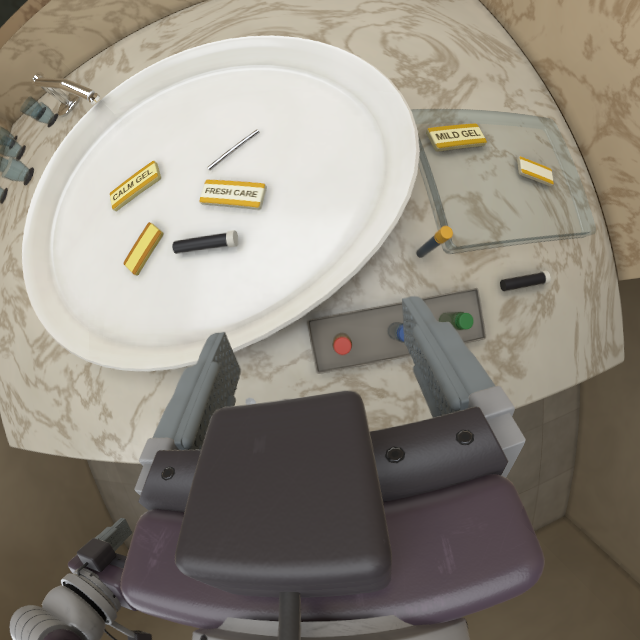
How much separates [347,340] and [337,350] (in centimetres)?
1.9

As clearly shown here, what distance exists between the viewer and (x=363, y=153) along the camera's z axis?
0.47m

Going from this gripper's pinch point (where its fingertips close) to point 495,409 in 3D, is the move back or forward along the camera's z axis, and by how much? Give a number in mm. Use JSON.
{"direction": "back", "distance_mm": 84}

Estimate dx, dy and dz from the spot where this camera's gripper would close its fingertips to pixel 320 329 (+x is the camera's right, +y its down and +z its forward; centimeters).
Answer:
(0.3, 0.6, 32.2)

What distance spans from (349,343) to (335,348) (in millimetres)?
20

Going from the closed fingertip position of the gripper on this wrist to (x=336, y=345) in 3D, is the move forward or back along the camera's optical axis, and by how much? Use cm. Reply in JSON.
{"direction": "forward", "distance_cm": 23.5}

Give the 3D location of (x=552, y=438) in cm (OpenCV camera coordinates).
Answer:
(141.8, 72.3, 130.3)

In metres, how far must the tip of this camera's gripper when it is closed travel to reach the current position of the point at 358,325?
0.33

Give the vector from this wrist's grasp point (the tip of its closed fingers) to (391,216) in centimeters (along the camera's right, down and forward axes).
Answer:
(10.3, -15.5, 23.3)

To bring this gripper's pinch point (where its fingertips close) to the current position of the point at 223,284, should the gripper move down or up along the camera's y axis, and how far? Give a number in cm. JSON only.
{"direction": "up", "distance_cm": 7.0}

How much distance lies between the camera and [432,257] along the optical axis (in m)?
0.47

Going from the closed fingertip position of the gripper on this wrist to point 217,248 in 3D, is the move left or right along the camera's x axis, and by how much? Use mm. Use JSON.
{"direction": "left", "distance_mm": 177}

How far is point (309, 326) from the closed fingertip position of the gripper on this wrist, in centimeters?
31.9

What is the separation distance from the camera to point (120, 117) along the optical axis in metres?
0.49

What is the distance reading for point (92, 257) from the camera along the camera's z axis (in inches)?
19.83

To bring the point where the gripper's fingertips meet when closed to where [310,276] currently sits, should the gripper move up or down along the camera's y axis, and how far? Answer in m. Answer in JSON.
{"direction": "up", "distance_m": 0.079}

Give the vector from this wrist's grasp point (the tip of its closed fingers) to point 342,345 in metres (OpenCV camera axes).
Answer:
(0.032, 0.025, 0.234)

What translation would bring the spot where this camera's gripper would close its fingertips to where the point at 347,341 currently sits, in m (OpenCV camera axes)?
(0.039, 0.020, 0.234)

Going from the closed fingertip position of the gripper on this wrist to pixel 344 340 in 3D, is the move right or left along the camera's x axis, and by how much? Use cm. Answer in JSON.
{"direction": "right", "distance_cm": 3.5}

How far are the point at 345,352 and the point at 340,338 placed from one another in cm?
2.0
